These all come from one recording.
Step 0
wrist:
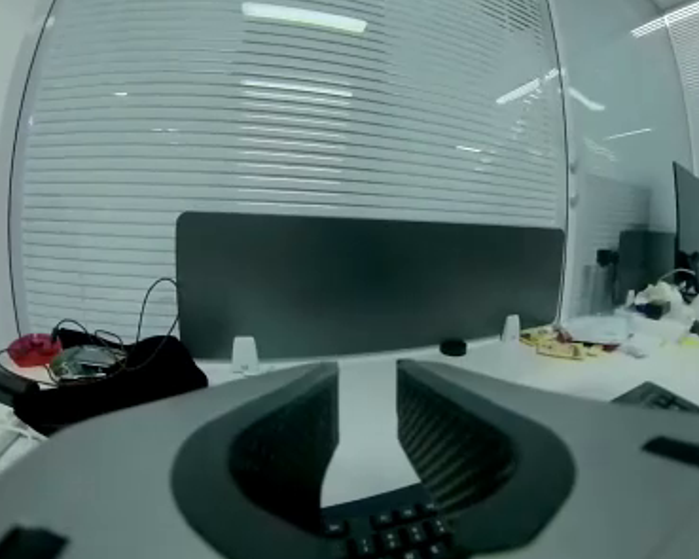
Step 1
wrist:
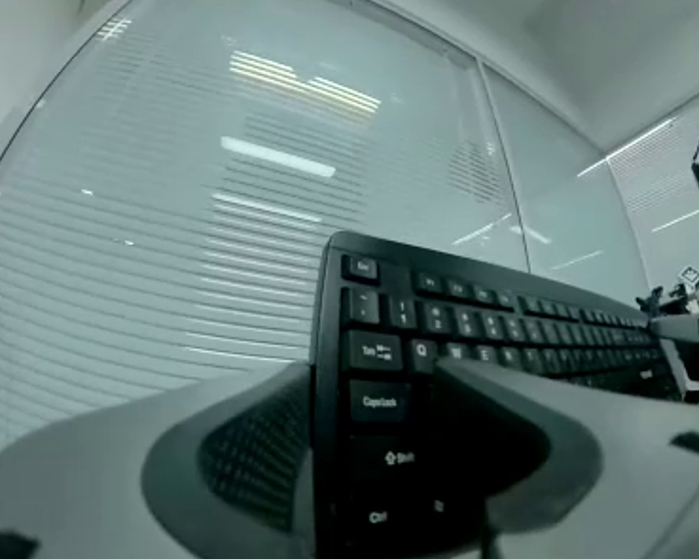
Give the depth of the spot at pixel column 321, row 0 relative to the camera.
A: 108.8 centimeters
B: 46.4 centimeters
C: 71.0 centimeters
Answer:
C
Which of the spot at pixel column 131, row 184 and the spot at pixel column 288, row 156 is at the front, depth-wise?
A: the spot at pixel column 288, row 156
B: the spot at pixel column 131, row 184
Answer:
B
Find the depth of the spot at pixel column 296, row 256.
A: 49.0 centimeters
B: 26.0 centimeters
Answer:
A
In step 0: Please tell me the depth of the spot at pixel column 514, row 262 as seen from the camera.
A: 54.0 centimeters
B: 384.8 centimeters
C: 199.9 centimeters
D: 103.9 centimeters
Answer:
A
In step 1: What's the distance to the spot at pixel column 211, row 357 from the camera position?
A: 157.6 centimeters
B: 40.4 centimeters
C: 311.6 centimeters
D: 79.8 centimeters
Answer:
B
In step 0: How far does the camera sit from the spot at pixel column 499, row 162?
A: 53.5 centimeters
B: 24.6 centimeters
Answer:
A
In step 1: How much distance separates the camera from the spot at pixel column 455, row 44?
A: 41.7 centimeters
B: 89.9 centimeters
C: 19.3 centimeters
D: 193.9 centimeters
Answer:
B
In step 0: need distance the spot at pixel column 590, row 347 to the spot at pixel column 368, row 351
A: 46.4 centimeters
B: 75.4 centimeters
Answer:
A
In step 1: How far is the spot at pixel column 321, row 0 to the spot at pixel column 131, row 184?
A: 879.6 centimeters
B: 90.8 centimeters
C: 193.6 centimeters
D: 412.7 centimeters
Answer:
B
